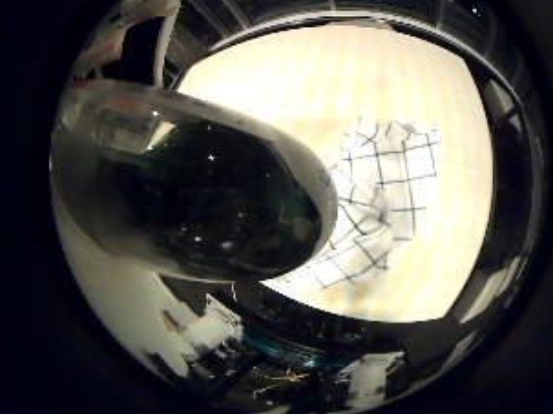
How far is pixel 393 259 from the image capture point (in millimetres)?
213

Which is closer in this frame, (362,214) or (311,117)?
(362,214)

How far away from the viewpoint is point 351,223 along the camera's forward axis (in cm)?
21.9

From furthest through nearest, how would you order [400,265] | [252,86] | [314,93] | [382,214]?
[252,86]
[314,93]
[400,265]
[382,214]

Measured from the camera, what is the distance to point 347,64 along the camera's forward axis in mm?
236

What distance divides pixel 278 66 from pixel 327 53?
19.0 centimetres

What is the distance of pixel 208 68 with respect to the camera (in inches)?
22.35

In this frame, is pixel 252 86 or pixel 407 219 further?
pixel 252 86

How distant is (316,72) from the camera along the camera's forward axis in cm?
28.0

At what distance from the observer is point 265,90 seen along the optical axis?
36.1 cm

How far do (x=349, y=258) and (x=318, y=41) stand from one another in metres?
0.72

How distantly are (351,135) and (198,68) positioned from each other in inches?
49.89

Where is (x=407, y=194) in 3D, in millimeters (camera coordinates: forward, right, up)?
(197, 249, 7)

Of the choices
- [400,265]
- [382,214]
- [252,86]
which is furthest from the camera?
[252,86]

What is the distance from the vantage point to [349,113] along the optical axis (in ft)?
0.84

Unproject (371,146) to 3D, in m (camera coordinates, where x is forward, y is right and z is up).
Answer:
(0.222, 0.192, 0.113)

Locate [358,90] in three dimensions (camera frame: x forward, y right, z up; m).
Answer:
(0.237, 0.213, 0.296)

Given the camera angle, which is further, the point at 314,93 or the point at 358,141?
the point at 314,93

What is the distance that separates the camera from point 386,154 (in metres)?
0.21

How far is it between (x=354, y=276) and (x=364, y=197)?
152 mm

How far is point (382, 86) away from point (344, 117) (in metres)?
0.16

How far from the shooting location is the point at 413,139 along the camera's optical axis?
16.7 cm

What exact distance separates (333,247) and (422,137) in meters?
0.28
